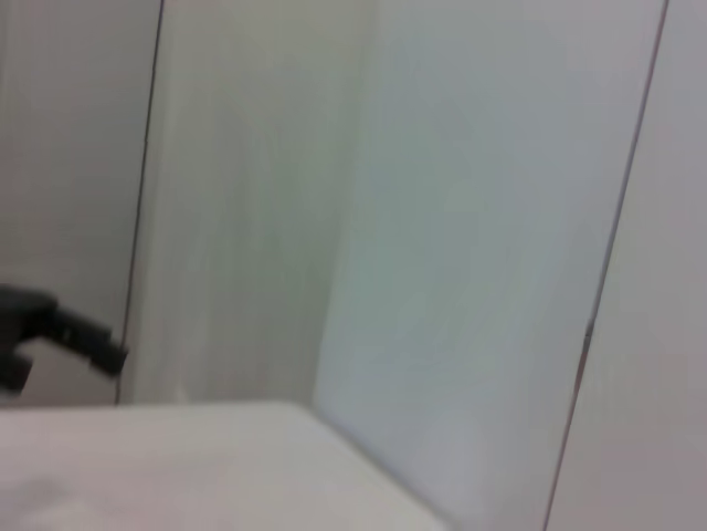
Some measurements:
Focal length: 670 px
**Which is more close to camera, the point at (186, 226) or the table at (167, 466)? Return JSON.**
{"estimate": "table at (167, 466)"}

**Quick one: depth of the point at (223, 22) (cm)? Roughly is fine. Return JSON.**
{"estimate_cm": 116}

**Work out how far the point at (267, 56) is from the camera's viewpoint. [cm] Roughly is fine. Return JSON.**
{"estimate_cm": 104}

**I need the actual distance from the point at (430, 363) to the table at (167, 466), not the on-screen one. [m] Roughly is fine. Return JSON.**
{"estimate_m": 0.26}

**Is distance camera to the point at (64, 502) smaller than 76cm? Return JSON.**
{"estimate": true}

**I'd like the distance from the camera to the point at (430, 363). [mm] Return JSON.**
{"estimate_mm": 646}

